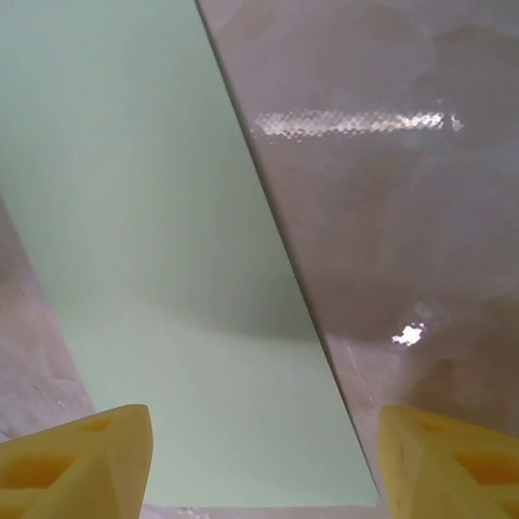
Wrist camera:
How much approach distance remains between the fingertips and the pale green paper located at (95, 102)? Reply in plain English. The along-axis distance from the fingertips to the pale green paper works out to 5.3 cm.
Tell me the sideways offset of the pale green paper relative to the end effector. Reply in plain English. To line the gripper up with the pale green paper, it needs to move 4.5 cm to the left.
Does the hand have to go higher or lower in its camera image to point at the pale green paper? Reply in plain English. To line up on the pale green paper, the camera view shows the gripper should go up.
